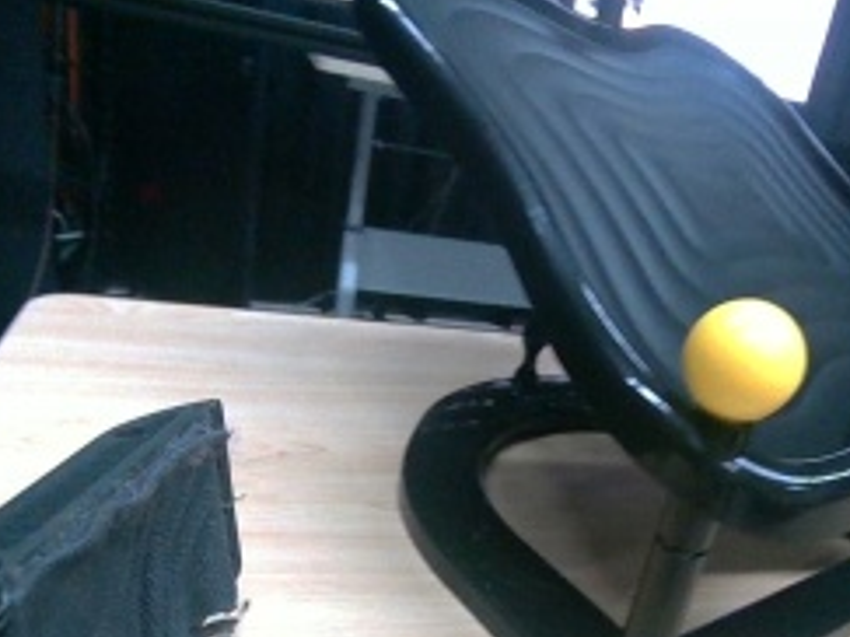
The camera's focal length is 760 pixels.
Say someone nudges the yellow ball at (743, 358) straight away from the middle of the picture. Would it slide left or right?

right

Suppose the yellow ball at (743, 358) gets bumped rightward in the photo. Does that move it toward the centre?

no

